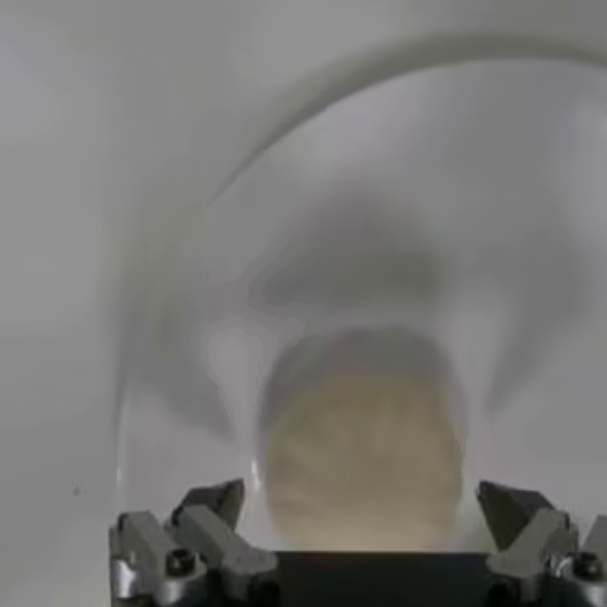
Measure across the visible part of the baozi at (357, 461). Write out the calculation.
Actual size: about 8.4 cm
Opposite edges: (265, 461), (461, 461)
Size in the image = 461 - 265 = 196 px
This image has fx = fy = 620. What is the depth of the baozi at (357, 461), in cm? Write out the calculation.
Depth = focal length * actual size / size in the image = 620 * 8.4 / 196 = 26.6 cm
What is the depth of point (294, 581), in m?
0.16
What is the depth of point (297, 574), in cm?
15.9
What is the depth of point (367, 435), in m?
0.27
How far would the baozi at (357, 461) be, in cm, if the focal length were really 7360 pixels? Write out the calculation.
Depth = focal length * actual size / size in the image = 7360 * 8.4 / 196 = 315.4 cm
